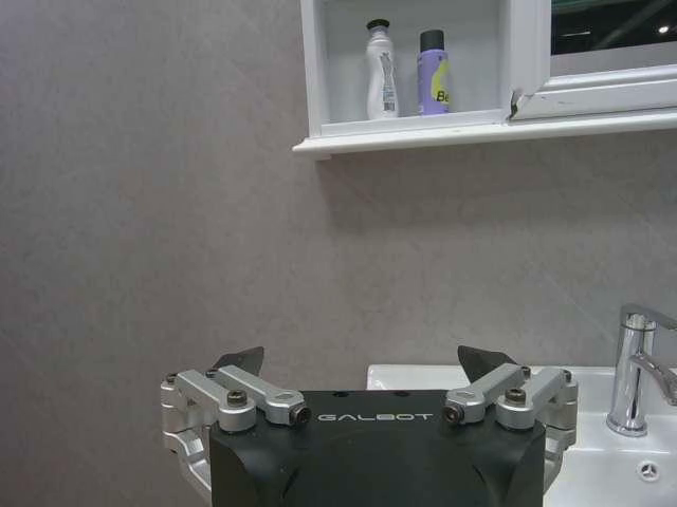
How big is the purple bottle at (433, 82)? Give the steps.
True size: about 11.8 cm
Edges: (433, 30), (433, 113)
Size in pixels = 113 - 30 = 83 px
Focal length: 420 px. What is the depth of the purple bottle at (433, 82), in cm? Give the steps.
Depth = focal length * true size / size in pixels = 420 * 11.8 / 83 = 59.7 cm
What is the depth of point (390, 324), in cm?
72.0
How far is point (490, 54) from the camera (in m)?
0.627
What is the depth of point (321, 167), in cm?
69.7
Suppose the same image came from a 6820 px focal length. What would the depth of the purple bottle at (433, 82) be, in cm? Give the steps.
Depth = focal length * true size / size in pixels = 6820 * 11.8 / 83 = 969.6 cm
